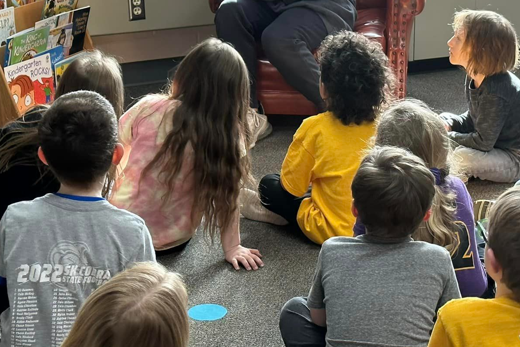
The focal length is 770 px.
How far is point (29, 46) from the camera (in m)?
2.984
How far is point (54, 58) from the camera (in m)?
3.168
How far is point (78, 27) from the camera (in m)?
3.316
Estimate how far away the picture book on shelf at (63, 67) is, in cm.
320.5
